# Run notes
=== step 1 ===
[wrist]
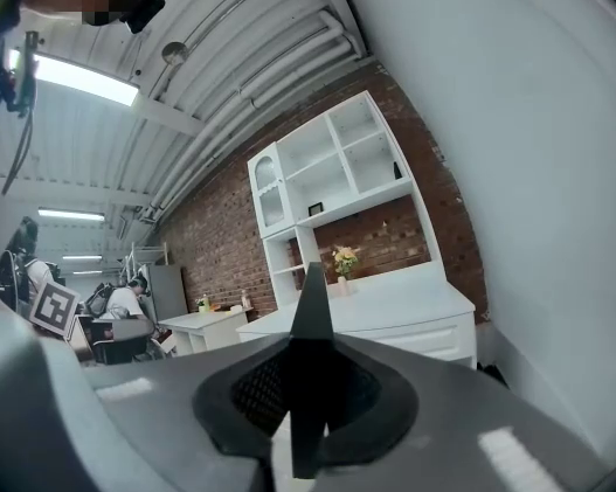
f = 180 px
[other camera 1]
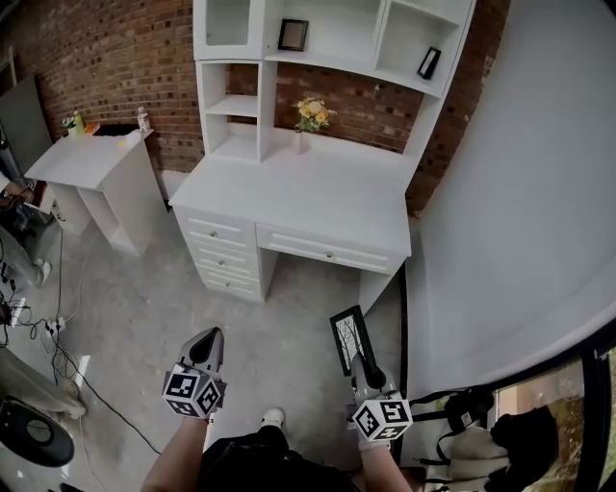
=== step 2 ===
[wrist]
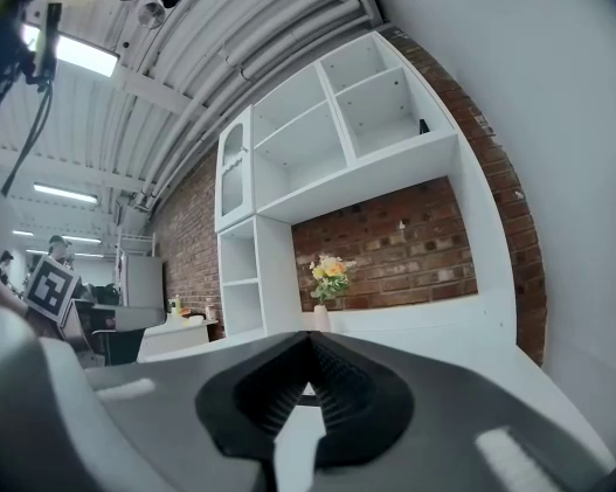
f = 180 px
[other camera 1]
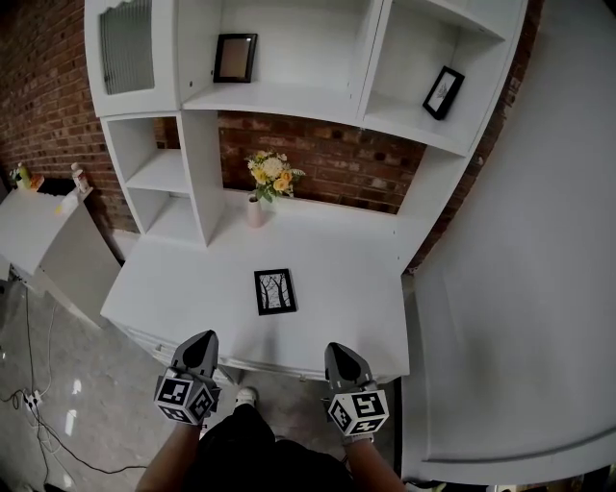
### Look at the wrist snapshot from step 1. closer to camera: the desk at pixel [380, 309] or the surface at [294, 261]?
desk at pixel [380, 309]

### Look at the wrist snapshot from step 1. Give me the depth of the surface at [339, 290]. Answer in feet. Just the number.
3.8

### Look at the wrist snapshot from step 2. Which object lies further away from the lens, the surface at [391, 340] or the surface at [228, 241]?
surface at [228, 241]

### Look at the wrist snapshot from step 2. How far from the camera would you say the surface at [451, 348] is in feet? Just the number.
1.0

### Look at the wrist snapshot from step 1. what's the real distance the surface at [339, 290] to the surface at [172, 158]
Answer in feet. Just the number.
9.0

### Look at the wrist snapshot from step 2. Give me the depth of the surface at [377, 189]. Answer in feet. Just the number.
1.9

